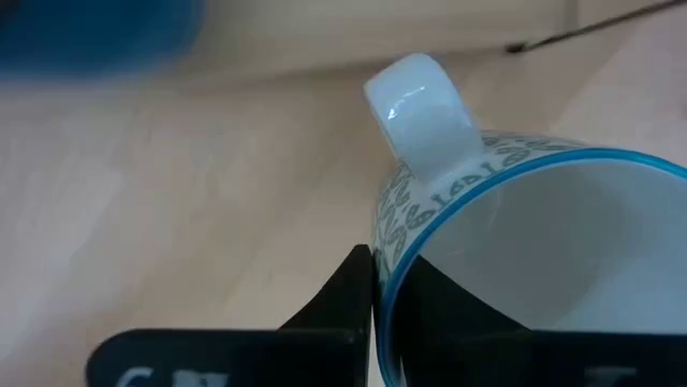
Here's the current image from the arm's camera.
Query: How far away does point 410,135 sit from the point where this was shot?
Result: 0.092 meters.
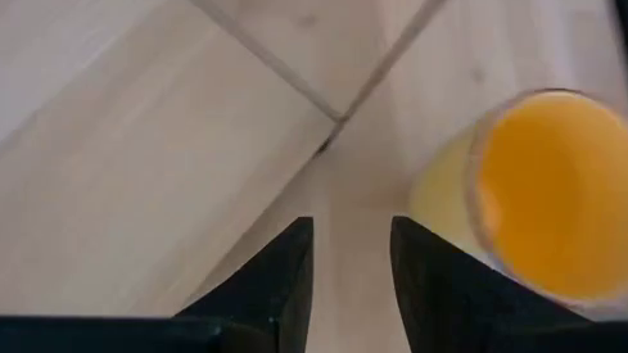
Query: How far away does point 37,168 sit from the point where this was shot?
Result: 0.192 meters.
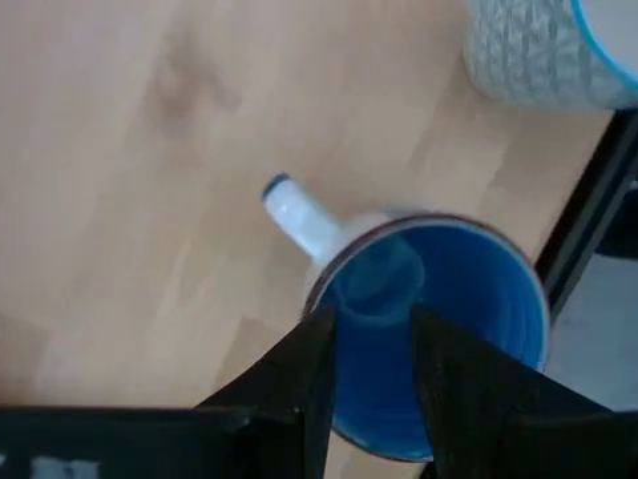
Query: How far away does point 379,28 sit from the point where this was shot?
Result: 0.232 meters.
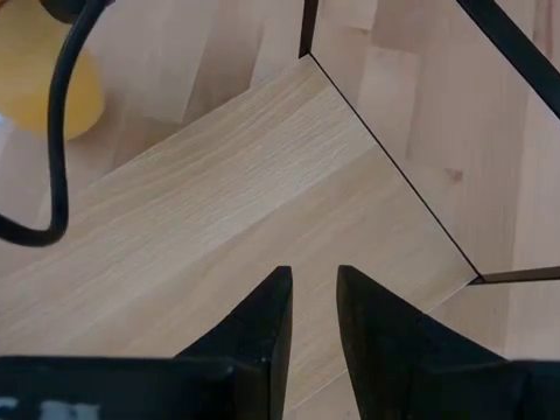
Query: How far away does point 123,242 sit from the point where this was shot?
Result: 0.258 meters.
